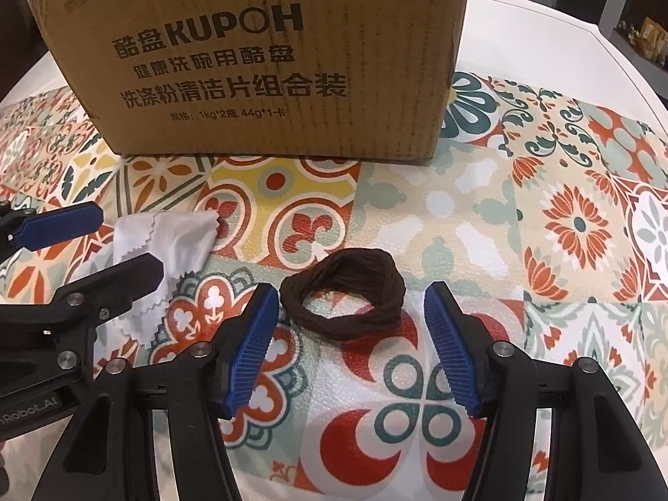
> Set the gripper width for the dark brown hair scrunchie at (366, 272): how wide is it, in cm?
4.9 cm
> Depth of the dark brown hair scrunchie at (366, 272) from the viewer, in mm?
126 mm
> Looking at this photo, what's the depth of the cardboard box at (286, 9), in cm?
9.9 cm
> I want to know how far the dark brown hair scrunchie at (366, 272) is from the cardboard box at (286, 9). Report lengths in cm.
11.0 cm
